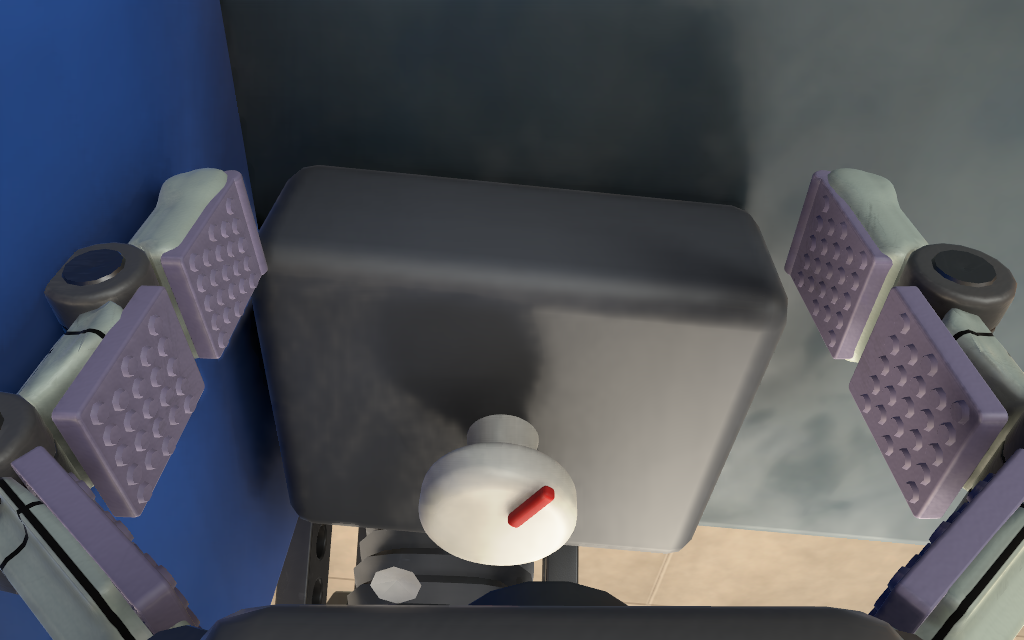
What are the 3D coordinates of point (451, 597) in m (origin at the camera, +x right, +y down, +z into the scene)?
(-0.045, 0.206, 0.533)

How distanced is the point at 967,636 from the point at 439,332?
0.361ft

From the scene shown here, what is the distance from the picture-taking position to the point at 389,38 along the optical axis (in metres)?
0.16

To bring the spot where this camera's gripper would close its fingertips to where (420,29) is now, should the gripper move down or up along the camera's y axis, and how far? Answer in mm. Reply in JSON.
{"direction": "up", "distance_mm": 45}

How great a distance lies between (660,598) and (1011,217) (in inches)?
65.58

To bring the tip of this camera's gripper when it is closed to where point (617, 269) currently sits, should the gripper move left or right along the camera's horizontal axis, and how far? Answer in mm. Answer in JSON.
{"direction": "right", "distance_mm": 20}

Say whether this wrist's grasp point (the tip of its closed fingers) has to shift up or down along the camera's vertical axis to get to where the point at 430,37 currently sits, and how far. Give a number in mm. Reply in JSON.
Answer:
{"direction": "up", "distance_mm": 44}

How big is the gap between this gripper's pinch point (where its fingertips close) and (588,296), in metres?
0.02

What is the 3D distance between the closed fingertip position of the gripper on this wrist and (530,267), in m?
0.02

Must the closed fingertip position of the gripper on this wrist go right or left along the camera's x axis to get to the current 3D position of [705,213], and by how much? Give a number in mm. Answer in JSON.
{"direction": "right", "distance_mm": 45}

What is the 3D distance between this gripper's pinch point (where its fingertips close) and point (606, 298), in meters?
0.03

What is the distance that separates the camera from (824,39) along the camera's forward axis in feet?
0.52

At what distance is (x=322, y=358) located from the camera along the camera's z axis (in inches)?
6.47

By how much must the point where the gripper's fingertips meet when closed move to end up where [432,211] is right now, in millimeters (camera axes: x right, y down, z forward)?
(-21, -6, 26)

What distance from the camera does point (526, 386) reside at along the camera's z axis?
16.7 centimetres

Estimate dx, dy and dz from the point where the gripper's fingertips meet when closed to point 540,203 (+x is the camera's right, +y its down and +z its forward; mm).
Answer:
(4, -8, 33)

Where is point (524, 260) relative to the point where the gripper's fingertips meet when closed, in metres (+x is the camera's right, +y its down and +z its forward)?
(0.000, 0.007, 0.015)

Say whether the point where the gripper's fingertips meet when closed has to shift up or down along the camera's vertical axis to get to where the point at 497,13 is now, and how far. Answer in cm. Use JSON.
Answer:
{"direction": "up", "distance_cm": 4.8}

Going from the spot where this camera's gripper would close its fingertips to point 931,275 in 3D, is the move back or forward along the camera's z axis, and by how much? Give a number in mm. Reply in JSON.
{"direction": "back", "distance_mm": 33}

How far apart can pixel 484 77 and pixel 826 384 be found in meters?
0.14
